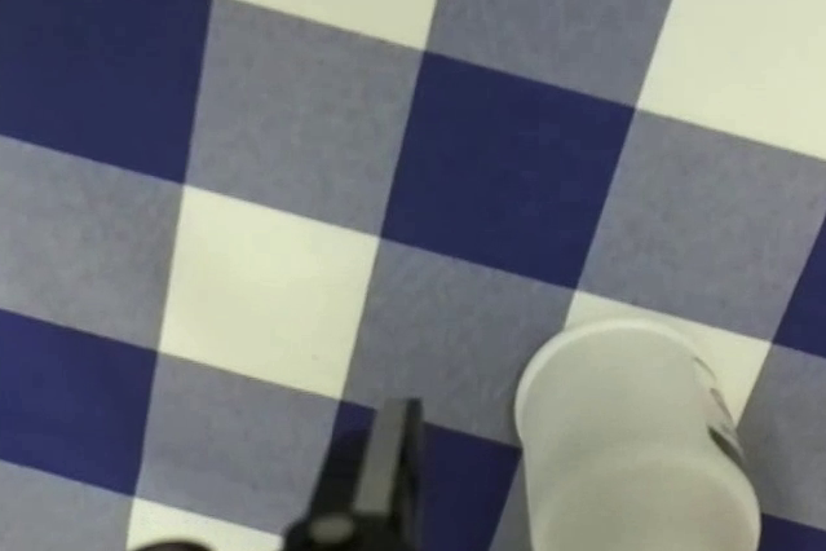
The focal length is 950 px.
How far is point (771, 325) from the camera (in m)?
0.20
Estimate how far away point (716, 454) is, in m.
0.16
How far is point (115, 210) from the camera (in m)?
0.21
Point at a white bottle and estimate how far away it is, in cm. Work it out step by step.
Pixel: (644, 515)
Edges: (529, 507), (742, 466)
Size in pixels = sqrt((742 - 529)^2 + (507 - 466)^2) = 217 px
Physical size: about 3.8 cm
Depth = focal length * physical size / size in pixels = 950 * 3.8 / 217 = 16.6 cm
